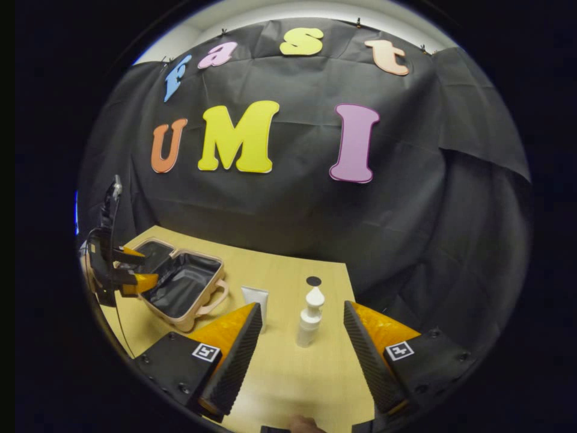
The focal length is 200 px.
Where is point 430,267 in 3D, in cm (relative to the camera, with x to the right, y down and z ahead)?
(67.8, 26.3, 73.3)

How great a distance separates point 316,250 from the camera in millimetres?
827

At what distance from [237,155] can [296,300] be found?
64.1cm

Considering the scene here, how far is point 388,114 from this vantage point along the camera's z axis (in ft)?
1.95

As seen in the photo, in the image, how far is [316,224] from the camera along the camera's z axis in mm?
784

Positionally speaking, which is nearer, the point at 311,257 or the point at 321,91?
the point at 321,91

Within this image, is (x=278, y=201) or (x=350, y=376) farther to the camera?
(x=278, y=201)

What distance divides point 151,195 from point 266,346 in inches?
39.12

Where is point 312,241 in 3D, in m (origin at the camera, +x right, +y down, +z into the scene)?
(0.102, 0.116, 0.813)

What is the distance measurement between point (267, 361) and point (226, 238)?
621 mm

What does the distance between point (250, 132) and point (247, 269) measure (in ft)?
1.97

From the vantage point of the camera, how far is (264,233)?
0.82 metres

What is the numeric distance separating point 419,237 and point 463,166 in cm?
43.7

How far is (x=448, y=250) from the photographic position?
2.102 ft

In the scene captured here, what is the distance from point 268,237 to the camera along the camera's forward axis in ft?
2.72

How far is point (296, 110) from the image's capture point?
642 mm

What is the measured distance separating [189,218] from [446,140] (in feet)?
4.06

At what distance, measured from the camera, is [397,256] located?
0.80 meters

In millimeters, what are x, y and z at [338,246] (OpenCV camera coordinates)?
(211, 143, 810)

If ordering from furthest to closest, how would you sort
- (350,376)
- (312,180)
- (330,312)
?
(312,180), (330,312), (350,376)

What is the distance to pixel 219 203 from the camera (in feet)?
2.61

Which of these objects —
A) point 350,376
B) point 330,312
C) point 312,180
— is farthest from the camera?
point 312,180

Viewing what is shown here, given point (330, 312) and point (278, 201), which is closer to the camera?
point (330, 312)
